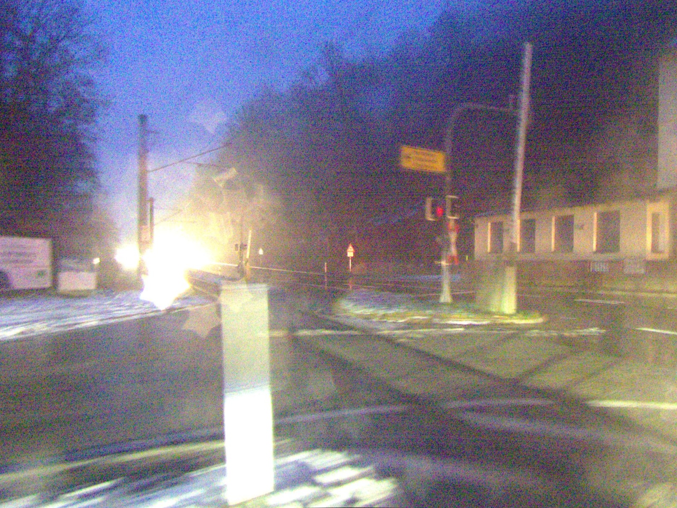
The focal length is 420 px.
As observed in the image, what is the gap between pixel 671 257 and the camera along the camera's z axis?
15441 millimetres

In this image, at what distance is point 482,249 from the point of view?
85.5 feet

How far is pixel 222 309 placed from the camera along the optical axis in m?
11.5

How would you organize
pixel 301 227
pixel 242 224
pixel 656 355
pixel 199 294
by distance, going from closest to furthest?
pixel 199 294
pixel 656 355
pixel 242 224
pixel 301 227

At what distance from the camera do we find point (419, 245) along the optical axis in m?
40.7

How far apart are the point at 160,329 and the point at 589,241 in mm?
19502

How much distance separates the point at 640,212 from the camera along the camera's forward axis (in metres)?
17.6

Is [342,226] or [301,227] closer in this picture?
[342,226]

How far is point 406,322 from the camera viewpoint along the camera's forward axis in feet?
32.3

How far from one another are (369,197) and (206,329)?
135 ft

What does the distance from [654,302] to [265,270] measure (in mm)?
62067

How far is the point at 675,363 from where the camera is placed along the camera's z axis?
17.8 meters

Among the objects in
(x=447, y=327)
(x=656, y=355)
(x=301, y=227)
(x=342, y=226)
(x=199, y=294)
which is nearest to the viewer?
(x=447, y=327)

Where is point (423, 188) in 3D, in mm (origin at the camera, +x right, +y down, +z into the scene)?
(2438, -1817, 11883)

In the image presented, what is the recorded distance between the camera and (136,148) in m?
18.1

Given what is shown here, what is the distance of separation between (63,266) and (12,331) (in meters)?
7.72

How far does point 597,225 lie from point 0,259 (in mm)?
23930

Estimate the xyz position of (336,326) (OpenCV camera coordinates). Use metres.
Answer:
(-0.04, 1.45, 8.63)

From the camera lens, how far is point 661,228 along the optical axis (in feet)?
59.2

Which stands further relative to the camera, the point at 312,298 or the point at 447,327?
the point at 312,298

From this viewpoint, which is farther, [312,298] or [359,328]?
[312,298]

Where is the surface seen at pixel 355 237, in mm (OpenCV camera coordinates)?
(1943, -1772, 46361)

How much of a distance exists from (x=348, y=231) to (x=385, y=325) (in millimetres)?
38641
